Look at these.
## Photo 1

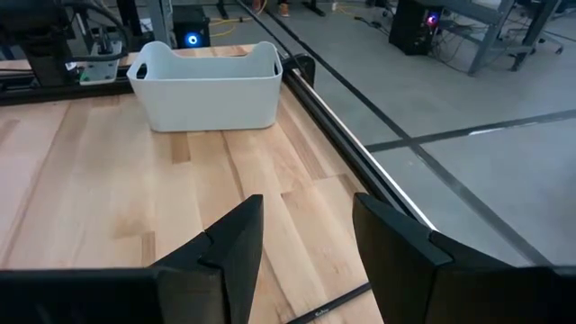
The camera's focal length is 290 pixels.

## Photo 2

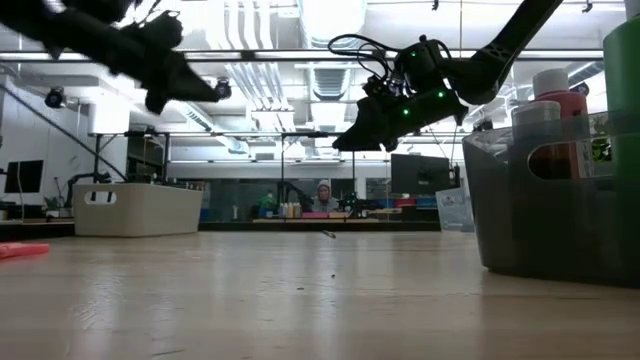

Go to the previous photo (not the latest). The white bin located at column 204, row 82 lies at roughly 35.9 cm from the camera.
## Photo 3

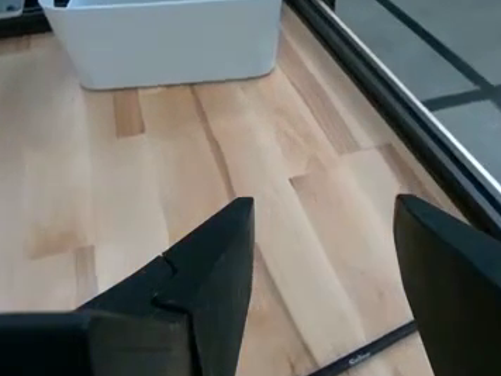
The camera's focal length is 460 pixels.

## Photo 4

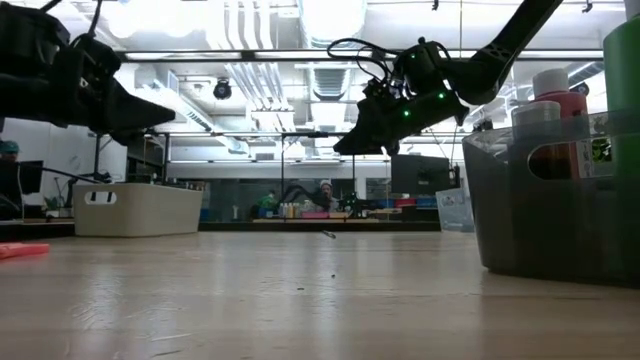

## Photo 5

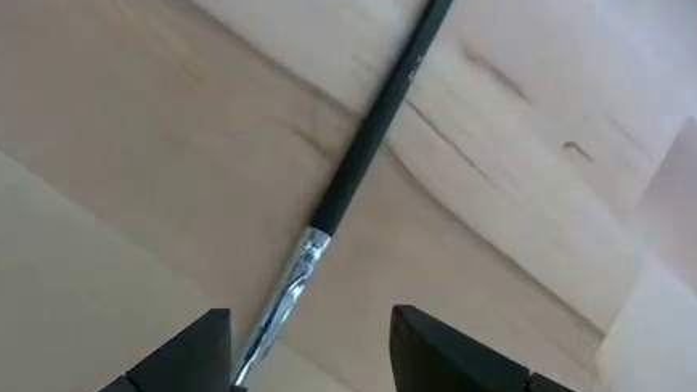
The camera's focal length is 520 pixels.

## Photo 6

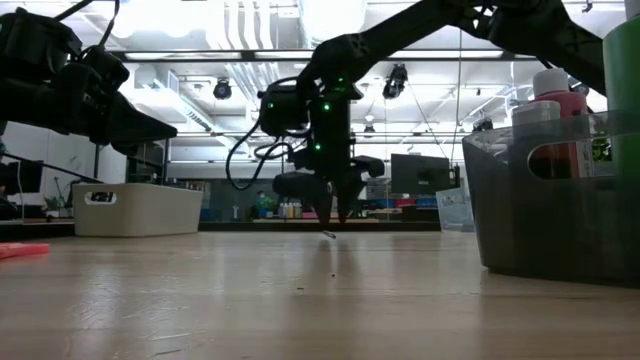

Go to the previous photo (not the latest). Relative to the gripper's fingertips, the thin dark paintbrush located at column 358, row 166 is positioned 1.1 cm to the right, 2.9 cm up and 3.7 cm forward.
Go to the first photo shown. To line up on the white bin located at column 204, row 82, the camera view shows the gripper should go up.
